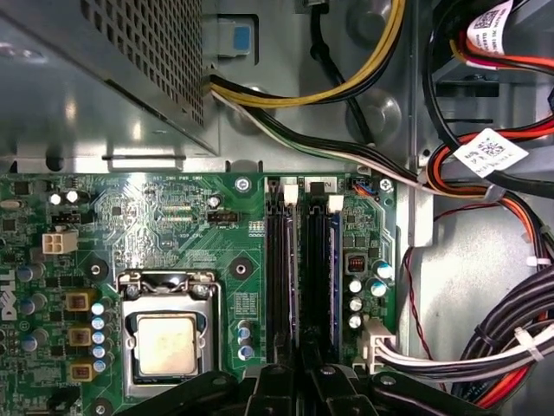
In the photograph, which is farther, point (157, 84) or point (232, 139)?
point (232, 139)

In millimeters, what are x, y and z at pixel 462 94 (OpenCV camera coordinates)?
(99, -63, 180)

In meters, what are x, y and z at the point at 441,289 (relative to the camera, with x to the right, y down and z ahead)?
(0.095, 0.044, 0.195)

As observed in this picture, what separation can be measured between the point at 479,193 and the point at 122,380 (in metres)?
0.20

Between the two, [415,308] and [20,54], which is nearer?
[20,54]

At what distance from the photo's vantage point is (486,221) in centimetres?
19.4

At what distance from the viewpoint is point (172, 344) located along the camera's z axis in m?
0.17

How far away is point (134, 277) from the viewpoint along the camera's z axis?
0.17 m

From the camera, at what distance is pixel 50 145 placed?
13.9 centimetres

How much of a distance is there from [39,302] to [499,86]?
0.27m

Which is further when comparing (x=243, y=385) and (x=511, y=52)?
(x=511, y=52)

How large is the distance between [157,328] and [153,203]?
6.4 centimetres

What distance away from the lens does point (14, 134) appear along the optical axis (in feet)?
0.37

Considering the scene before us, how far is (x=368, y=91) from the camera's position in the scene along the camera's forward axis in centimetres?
18.4

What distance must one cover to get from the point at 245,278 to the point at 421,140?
11.8cm

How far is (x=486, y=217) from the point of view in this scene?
194mm

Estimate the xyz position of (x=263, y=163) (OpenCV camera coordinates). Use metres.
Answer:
(-0.007, -0.027, 0.185)

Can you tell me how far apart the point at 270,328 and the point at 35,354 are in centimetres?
12.5

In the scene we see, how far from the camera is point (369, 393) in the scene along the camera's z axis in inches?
3.80

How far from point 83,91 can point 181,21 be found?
2.38 inches

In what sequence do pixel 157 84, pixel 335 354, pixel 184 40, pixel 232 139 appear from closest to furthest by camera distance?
pixel 157 84 < pixel 184 40 < pixel 335 354 < pixel 232 139

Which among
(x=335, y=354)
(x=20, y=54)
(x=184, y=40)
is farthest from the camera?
(x=335, y=354)

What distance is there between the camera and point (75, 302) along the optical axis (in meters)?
0.17
